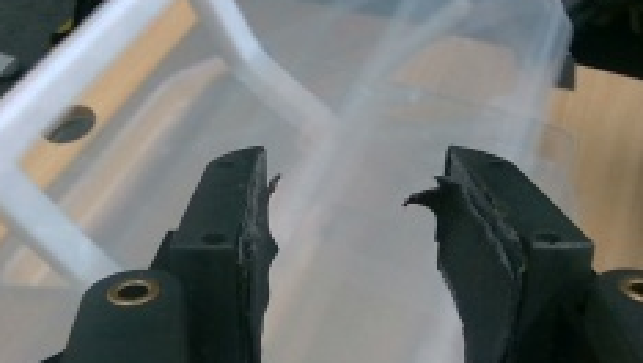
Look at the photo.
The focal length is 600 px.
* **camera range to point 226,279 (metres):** 0.079
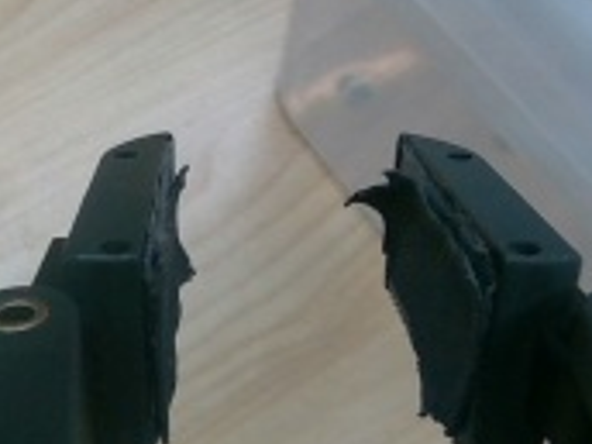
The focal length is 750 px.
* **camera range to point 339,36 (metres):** 0.215
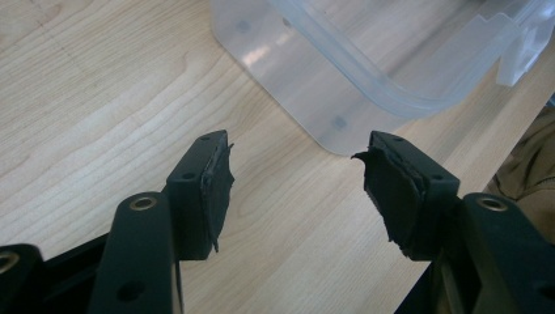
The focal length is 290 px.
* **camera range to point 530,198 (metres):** 0.237
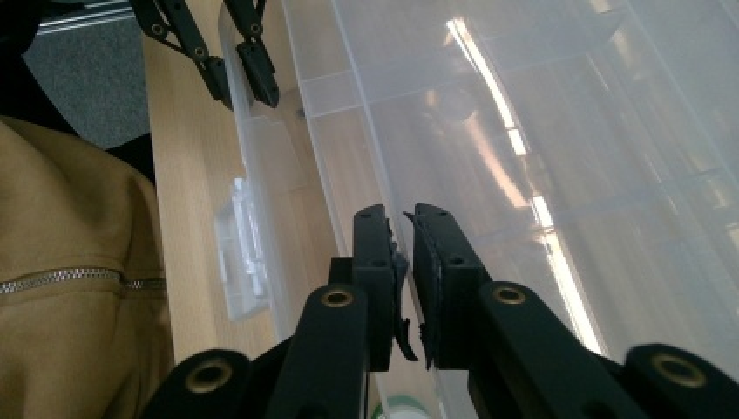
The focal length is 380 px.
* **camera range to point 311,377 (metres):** 0.052
